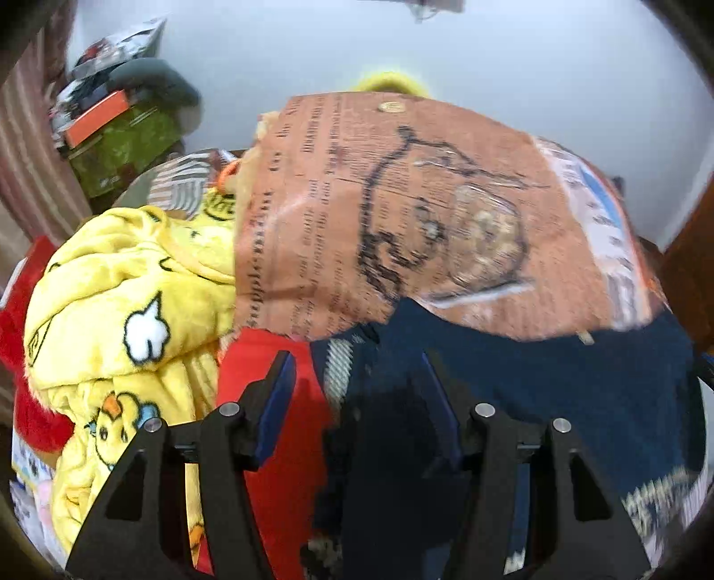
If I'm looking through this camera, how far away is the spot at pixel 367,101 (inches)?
12.0 inches
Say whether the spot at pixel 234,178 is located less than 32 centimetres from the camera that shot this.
Yes
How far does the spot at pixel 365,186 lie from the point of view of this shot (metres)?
0.235 metres
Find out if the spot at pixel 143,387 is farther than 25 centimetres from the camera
No
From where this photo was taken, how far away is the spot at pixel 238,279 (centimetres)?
22.1 centimetres
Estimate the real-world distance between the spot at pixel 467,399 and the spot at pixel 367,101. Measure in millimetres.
363 millimetres
